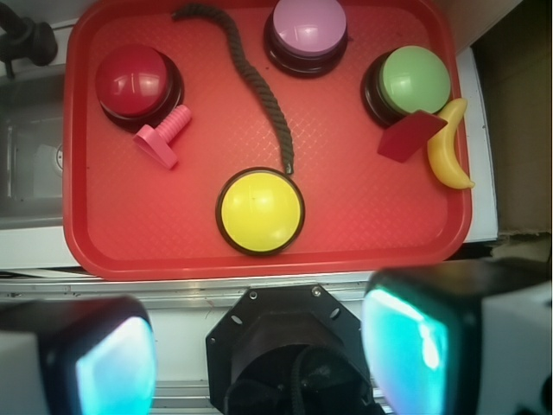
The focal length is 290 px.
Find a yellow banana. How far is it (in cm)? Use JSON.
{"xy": [449, 147], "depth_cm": 26.9}
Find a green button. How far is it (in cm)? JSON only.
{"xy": [415, 78], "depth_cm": 25.7}
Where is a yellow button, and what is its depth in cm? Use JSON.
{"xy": [260, 211], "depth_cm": 25.3}
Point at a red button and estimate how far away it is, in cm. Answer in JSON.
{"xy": [132, 78], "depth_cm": 25.5}
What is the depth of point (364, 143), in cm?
29.1
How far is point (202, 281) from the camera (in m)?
0.28
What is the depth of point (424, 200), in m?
0.29
